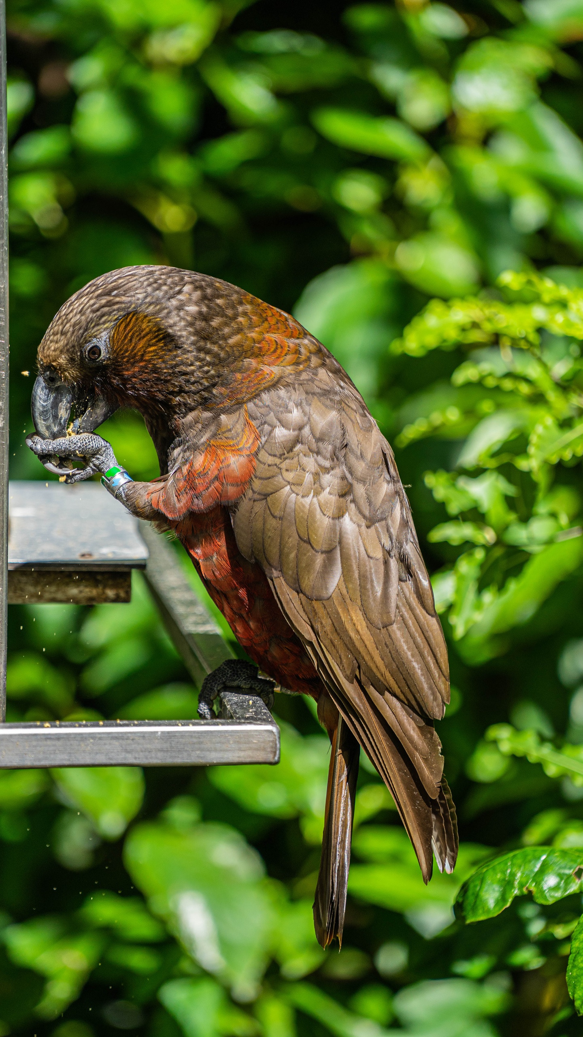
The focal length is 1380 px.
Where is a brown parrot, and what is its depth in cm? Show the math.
Location: (271, 521)
Edges: (126, 272), (452, 863)
Apparent span = sqrt((452 - 126)^2 + (863 - 272)^2) = 675 px
Actual span: about 38.0 cm
Depth = focal length * actual span / apparent span = 1380 * 38.0 / 675 = 77.7 cm
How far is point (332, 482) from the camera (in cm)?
76.8
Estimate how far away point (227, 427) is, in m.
0.77
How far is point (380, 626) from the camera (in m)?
0.77
